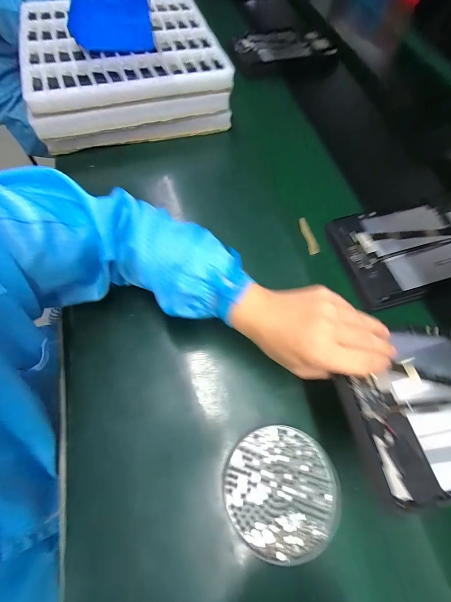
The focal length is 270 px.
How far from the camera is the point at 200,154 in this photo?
573mm

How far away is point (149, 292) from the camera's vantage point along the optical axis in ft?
1.207

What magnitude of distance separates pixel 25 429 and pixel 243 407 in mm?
215

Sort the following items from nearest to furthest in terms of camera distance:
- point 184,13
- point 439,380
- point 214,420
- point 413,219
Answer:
point 439,380, point 214,420, point 413,219, point 184,13

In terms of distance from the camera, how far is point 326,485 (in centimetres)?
28.7

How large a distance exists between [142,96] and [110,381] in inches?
17.61

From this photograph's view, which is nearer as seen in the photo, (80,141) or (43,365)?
(43,365)

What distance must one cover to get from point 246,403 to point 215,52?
58.5cm

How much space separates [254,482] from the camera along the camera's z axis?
11.21 inches

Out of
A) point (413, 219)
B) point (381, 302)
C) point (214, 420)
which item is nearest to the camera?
point (214, 420)

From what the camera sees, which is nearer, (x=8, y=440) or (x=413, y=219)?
(x=8, y=440)

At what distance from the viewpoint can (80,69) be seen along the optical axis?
44.5cm

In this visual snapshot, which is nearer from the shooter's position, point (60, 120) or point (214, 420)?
point (214, 420)

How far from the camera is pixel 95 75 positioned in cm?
45.0

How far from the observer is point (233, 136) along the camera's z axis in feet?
1.822

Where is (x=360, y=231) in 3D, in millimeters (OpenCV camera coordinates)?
(210, -108, 418)

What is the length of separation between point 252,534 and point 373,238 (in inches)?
16.06

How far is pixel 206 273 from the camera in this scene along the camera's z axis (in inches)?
10.49

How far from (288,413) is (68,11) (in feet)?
2.638

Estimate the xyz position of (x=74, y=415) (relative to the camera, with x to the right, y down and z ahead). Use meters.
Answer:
(-0.178, 0.135, 0.326)

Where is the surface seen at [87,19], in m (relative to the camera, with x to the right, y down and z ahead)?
(-0.263, -0.537, 0.517)

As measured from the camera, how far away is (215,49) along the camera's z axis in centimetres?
48.1

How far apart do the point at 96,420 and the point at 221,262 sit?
0.789ft
